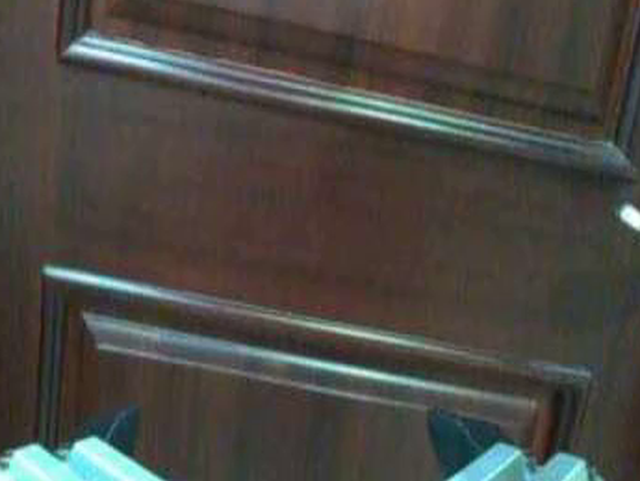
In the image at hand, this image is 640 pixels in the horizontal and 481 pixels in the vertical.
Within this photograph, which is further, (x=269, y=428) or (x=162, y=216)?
(x=269, y=428)

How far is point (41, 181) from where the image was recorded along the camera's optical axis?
42.2 centimetres

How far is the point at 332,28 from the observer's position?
1.410 feet

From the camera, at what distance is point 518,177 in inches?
18.24

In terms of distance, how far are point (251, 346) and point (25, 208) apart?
0.611 feet

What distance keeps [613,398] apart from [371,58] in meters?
0.278

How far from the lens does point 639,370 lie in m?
0.500

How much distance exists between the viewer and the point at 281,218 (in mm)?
449

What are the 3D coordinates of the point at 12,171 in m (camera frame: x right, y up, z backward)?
(-0.226, 0.038, -0.418)

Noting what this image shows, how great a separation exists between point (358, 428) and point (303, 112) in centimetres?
19.2

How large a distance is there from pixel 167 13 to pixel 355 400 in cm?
26.1

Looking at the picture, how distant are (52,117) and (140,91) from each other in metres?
0.065

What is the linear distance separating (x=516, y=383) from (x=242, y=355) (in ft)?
0.706

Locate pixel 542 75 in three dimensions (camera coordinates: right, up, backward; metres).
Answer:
(0.158, 0.090, -0.453)

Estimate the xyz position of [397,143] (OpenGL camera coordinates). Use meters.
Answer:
(0.055, 0.053, -0.449)

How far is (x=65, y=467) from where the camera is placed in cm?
13.9

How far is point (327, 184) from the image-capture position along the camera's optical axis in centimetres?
44.9

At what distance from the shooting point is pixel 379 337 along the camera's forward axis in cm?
47.4

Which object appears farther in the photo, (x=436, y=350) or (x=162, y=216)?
(x=436, y=350)

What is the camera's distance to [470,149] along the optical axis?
0.456 metres

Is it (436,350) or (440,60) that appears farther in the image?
(436,350)
